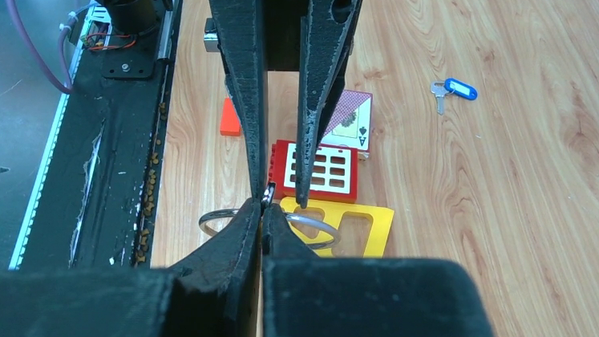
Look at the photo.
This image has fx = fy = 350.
Q1. From the wrist camera's view, if the gripper slides left, is it moving away from or toward the blue key near (459, 88)?
A. away from
B. toward
A1. A

Q2. For someone behind the camera facing the same way, is the silver key near (437, 88) on their right-hand side?
A. yes
B. no
A2. A

Q3. Which side of the silver key near (437, 88) is its far side from the gripper, right or left, as the camera sees it?
A. left
B. right
A3. B

Q4. Scanning sideways across the image, starting from which edge, right or left, would the blue key near (459, 88) turn up later?
A. right
B. left
A4. B

